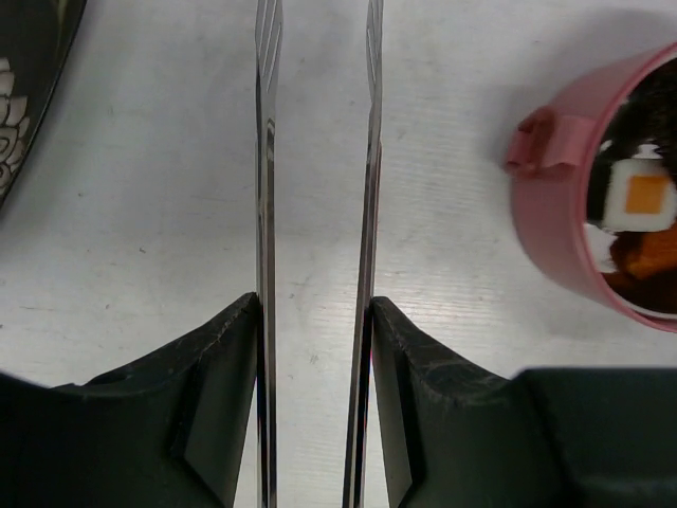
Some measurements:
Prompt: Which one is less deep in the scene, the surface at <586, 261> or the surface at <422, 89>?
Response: the surface at <586, 261>

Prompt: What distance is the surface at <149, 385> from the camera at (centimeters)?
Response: 7.0 cm

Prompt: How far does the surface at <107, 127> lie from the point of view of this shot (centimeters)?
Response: 23.8 cm

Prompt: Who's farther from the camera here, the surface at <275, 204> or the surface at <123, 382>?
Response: the surface at <275, 204>

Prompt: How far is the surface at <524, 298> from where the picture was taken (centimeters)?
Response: 26.9 cm

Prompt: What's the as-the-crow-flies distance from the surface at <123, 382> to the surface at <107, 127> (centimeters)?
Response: 21.4 cm

